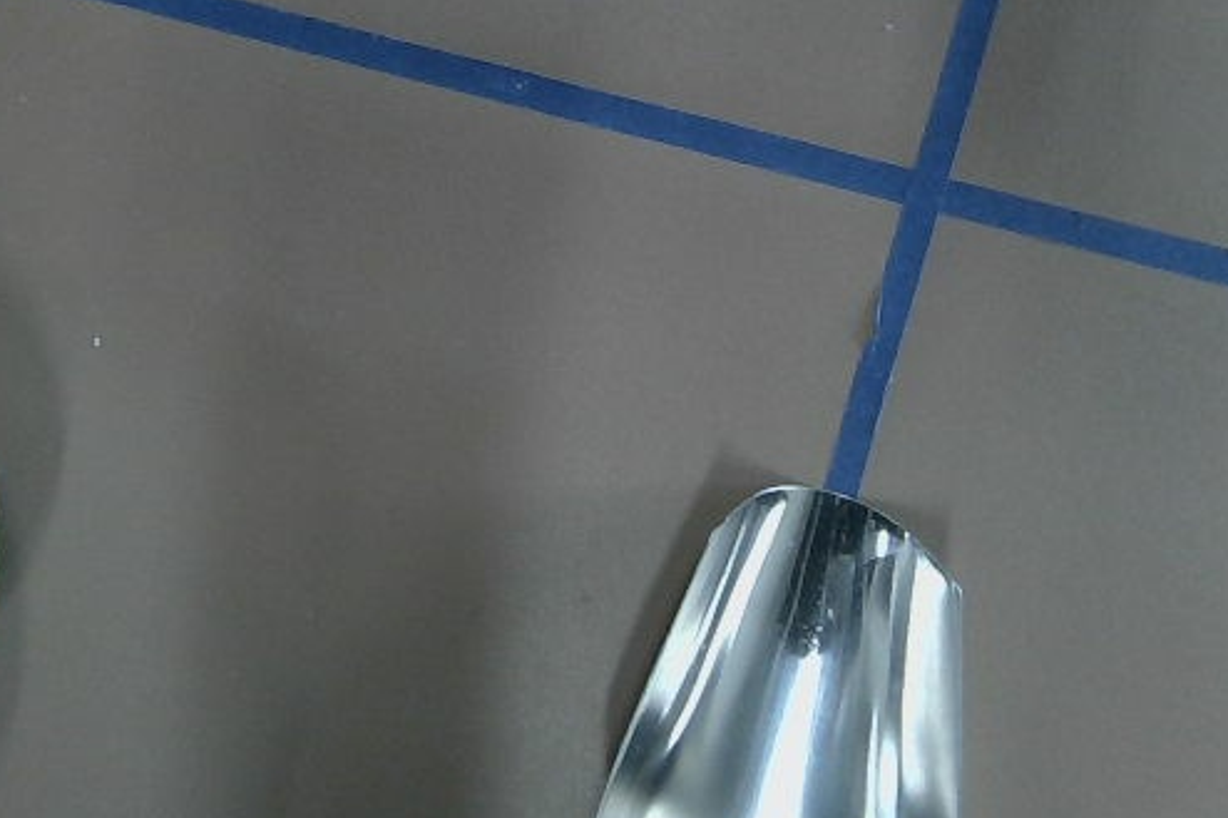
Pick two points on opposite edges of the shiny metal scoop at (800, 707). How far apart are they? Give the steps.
Real span ~ 8.8 cm
Endpoints: (640, 707), (958, 707)
Span in pixels = 958 - 640 = 318 px
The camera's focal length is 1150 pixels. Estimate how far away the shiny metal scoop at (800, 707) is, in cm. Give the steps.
Depth = focal length * real span / span in pixels = 1150 * 8.8 / 318 = 31.8 cm
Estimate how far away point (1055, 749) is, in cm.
33.4
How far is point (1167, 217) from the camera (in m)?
0.323
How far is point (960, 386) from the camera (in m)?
0.328
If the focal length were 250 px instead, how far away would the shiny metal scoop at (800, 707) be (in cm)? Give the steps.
Depth = focal length * real span / span in pixels = 250 * 8.8 / 318 = 6.9 cm
